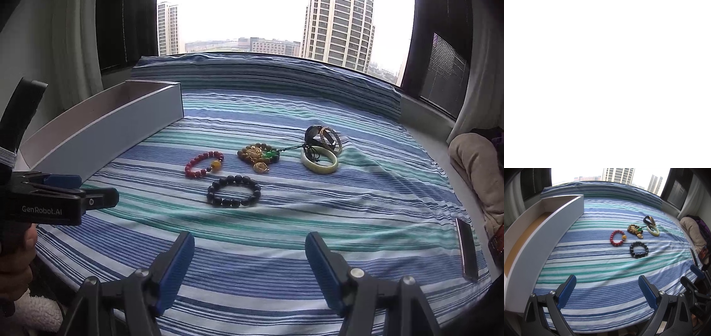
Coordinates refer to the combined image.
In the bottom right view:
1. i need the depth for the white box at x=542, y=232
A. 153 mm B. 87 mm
A.
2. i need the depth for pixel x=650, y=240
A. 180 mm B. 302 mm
B.
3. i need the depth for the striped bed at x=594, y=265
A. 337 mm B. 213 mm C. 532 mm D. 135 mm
B.
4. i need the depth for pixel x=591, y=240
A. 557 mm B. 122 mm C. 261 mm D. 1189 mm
C.
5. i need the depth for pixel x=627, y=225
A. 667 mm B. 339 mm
B.
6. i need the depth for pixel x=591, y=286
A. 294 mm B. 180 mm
B.
